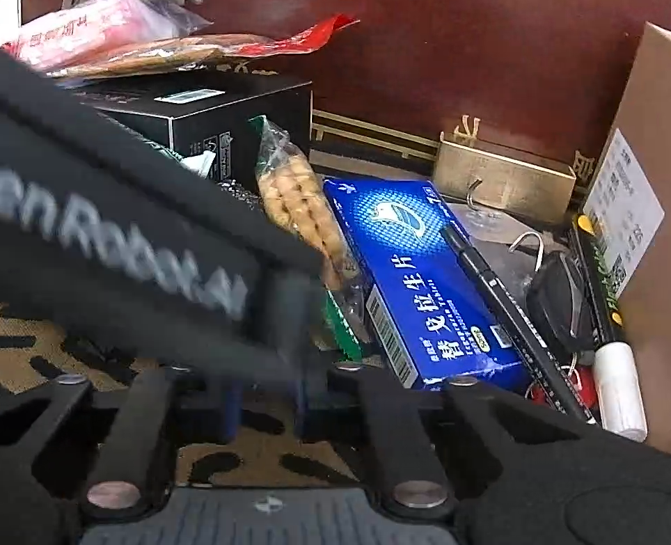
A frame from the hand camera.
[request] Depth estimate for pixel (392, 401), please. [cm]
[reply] 8.9 cm
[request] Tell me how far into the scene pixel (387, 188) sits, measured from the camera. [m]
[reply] 0.233 m
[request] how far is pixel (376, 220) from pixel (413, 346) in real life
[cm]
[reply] 6.4 cm
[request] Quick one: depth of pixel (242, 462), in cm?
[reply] 14.3 cm
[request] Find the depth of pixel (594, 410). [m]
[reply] 0.176 m
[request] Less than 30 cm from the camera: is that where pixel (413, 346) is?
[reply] yes
